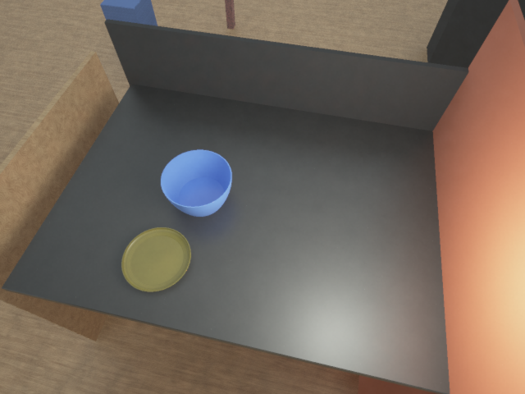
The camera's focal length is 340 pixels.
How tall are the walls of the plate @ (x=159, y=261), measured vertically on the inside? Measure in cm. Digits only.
1.2
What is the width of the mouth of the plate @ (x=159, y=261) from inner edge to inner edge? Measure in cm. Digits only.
19.1
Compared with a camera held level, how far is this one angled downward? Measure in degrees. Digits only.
58
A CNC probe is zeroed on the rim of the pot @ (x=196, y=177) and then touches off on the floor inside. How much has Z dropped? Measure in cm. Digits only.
10.4
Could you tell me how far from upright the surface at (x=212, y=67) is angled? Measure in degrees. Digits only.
0
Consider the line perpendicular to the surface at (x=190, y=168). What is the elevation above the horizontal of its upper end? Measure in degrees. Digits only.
18
